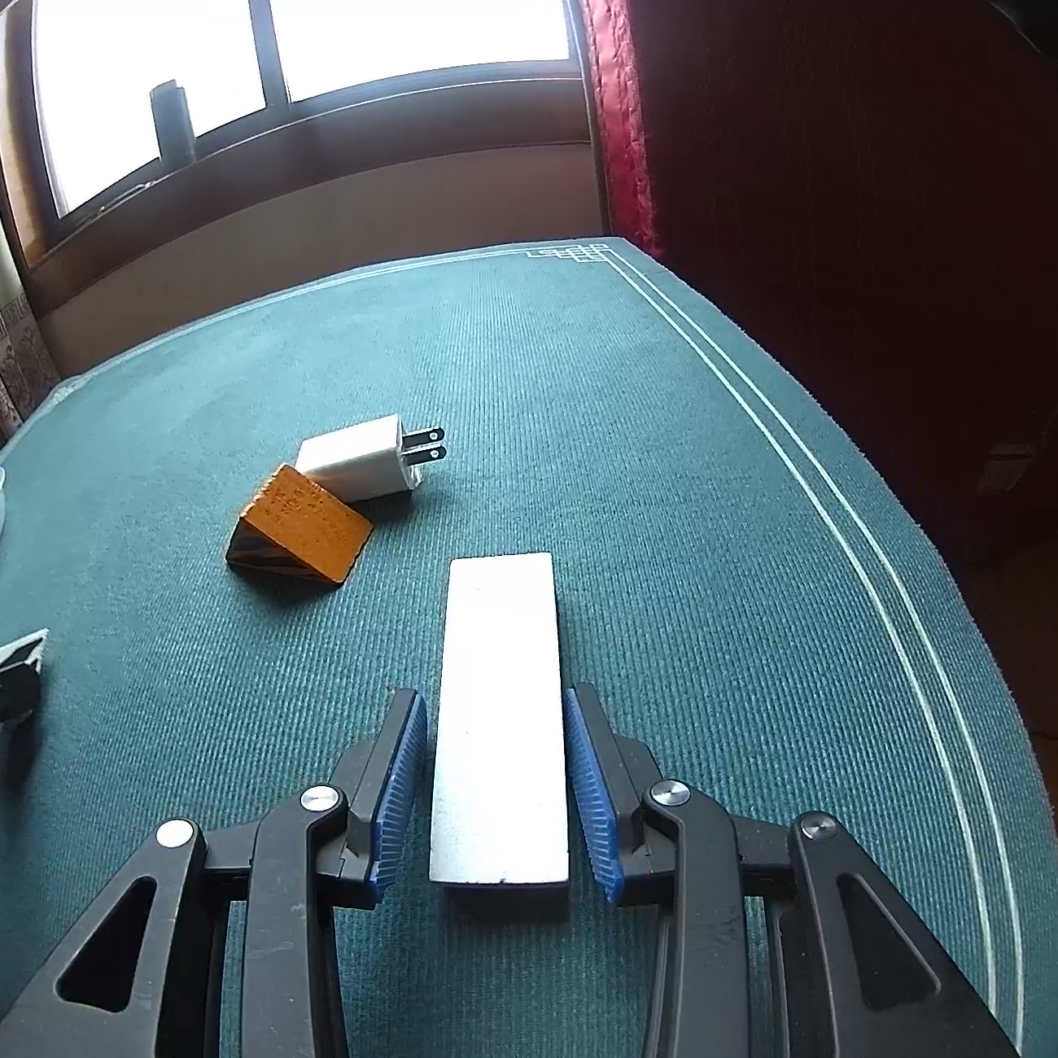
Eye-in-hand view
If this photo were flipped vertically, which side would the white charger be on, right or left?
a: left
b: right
a: left
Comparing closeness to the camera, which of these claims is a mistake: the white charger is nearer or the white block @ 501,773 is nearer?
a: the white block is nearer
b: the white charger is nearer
b: the white charger is nearer
